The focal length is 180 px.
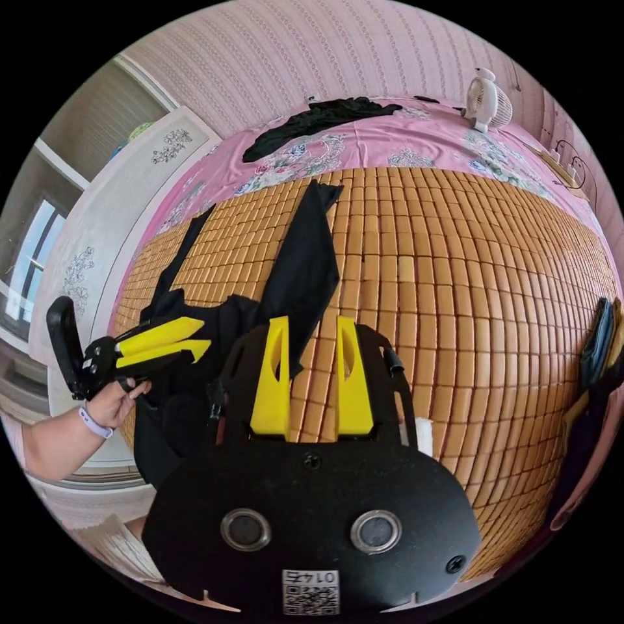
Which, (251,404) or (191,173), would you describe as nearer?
(251,404)

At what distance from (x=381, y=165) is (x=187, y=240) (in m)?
0.520

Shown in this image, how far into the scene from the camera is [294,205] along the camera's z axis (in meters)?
0.326

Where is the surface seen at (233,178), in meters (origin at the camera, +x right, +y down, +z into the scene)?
(-0.267, -0.476, 0.485)

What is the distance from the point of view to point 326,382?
212 millimetres

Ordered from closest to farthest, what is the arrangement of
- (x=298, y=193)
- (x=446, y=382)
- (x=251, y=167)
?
(x=446, y=382) → (x=298, y=193) → (x=251, y=167)

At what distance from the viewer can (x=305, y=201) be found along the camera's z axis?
0.999 feet

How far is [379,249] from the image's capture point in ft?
0.777

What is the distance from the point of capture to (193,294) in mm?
346

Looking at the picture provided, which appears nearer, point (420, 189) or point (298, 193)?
point (420, 189)

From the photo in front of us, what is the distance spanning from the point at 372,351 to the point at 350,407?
32mm

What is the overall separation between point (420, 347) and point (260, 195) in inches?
18.01

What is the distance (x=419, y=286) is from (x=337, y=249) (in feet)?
0.419

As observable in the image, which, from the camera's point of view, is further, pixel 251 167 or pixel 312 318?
pixel 251 167

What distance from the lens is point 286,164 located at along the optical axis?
40.4cm

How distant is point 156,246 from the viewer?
54.6 cm

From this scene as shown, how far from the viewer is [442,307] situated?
0.614ft

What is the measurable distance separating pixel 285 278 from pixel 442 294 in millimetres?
219

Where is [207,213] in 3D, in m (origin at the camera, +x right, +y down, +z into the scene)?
(-0.306, -0.305, 0.435)

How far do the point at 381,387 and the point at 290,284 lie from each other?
0.218 m

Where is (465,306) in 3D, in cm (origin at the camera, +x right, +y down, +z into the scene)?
(19.0, -1.3, 17.6)

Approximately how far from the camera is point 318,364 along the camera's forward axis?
221 millimetres

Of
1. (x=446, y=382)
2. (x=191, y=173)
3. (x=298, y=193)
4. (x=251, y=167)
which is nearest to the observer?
(x=446, y=382)
